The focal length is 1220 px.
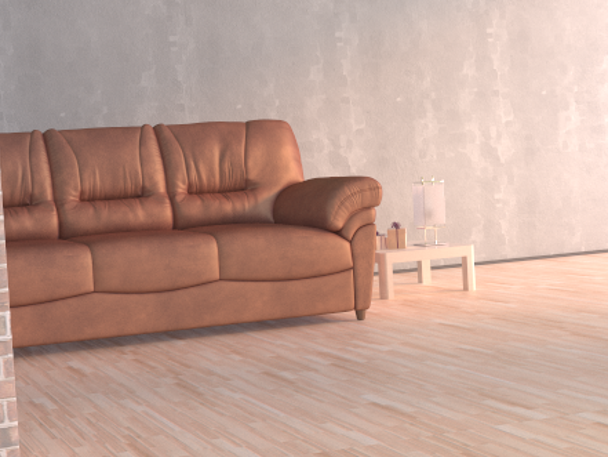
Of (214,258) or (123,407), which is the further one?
(214,258)

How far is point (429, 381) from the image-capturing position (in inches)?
161

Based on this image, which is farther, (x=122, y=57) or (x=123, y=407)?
(x=122, y=57)

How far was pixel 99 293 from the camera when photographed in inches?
201

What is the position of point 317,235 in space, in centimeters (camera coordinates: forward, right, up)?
(548, 6, -3)

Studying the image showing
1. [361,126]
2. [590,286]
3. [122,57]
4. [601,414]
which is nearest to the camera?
[601,414]

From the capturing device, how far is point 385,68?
24.7 feet

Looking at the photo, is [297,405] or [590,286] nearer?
[297,405]

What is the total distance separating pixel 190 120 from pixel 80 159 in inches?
54.1

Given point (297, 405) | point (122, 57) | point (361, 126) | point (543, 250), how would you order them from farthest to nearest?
point (543, 250)
point (361, 126)
point (122, 57)
point (297, 405)

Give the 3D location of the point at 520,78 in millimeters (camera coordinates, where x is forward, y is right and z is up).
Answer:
(7925, 1382, 964)

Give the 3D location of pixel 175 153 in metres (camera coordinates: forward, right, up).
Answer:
(5.97, -0.63, 0.37)

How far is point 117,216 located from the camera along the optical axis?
5706 millimetres

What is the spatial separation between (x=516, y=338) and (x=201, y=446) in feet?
6.26

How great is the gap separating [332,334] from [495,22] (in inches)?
131

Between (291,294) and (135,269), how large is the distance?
733mm

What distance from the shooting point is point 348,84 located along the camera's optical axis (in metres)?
7.44

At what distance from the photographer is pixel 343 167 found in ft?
24.4

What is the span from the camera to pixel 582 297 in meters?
6.01

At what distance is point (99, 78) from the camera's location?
683 centimetres

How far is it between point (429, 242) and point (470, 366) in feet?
8.04

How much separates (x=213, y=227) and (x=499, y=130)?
2799mm

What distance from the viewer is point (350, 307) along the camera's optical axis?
18.3 feet
